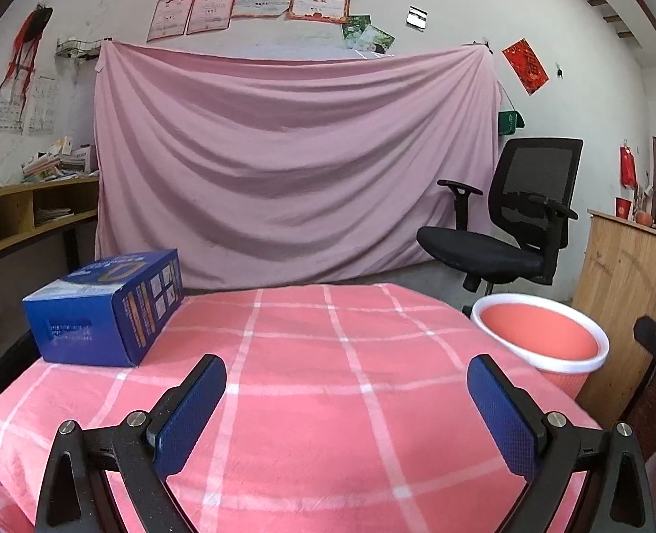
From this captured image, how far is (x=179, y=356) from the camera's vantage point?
23.9 cm

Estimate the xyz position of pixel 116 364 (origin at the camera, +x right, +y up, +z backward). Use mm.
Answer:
(-195, -87, -199)

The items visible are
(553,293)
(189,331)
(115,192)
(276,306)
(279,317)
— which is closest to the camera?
(189,331)

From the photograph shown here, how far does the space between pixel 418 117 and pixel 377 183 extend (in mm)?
356

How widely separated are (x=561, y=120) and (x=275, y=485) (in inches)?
85.77

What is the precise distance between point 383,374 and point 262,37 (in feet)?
4.297

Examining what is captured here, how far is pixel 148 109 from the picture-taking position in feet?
2.779

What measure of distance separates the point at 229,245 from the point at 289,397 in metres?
0.970

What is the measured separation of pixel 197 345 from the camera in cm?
26.1

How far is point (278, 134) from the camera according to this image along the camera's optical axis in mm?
1022

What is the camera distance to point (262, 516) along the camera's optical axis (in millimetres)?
101

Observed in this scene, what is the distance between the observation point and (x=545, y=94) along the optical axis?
3.802 feet

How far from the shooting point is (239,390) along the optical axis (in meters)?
0.201

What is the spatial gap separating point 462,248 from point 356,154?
0.555m

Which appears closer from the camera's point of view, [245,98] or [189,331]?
[189,331]

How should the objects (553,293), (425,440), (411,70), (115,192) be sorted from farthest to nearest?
(553,293) > (411,70) > (115,192) > (425,440)

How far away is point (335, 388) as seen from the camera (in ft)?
0.676

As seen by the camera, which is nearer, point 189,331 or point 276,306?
point 189,331

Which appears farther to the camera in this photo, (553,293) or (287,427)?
(553,293)

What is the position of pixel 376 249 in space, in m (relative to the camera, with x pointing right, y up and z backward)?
(0.200, 0.072, -1.191)

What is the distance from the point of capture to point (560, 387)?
0.272 meters

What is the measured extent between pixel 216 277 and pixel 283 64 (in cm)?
89.2

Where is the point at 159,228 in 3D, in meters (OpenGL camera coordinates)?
(-0.661, 0.152, -0.979)
